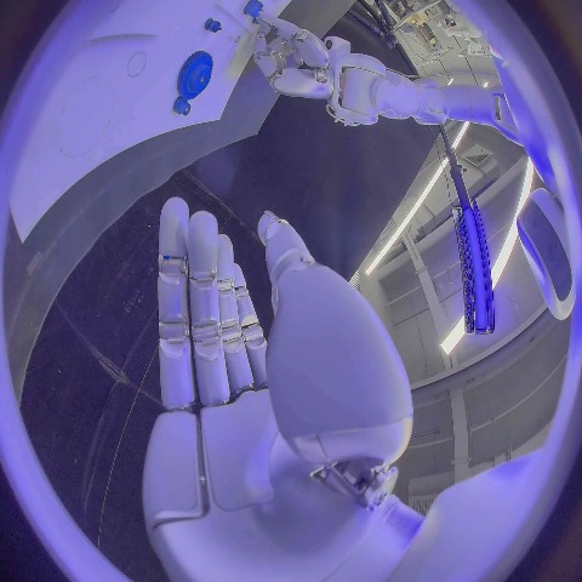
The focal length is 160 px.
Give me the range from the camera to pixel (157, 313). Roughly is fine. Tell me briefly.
The camera is separated from pixel (157, 313) by 55 centimetres.

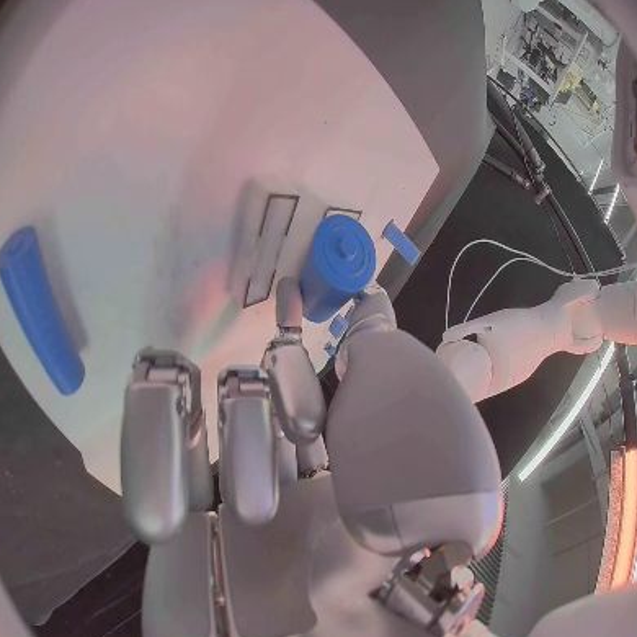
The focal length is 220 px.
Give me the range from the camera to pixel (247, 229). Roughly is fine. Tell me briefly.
The camera is separated from pixel (247, 229) by 10 centimetres.

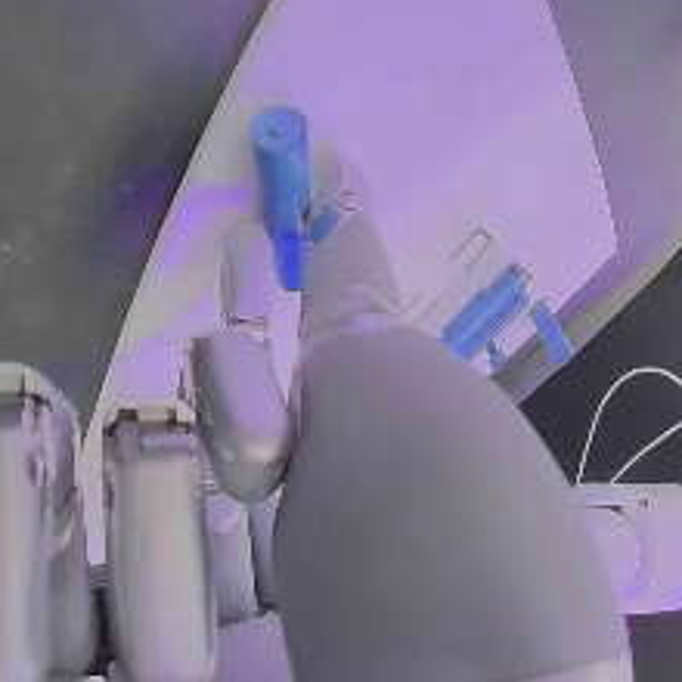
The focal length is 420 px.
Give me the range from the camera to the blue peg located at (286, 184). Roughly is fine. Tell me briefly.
The camera is separated from the blue peg located at (286, 184) by 11 centimetres.

